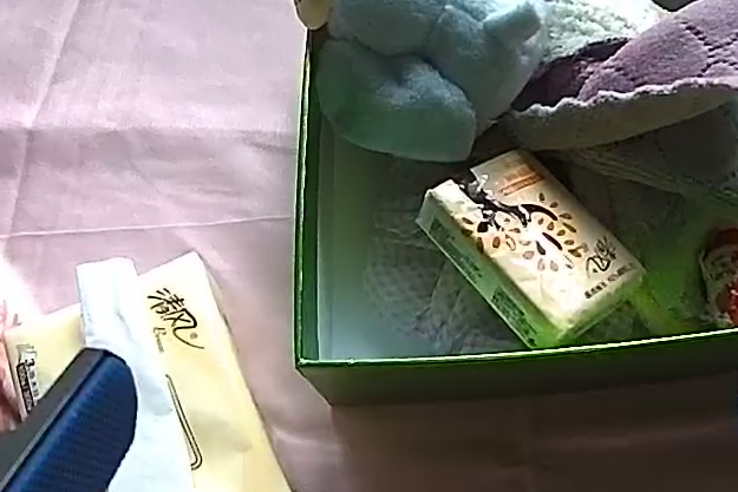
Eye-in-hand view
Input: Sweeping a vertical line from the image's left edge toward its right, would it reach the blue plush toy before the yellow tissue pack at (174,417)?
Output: No
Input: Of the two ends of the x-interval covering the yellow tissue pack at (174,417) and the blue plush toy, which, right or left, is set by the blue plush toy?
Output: Right
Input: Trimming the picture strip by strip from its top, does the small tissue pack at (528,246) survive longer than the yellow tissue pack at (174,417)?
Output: No
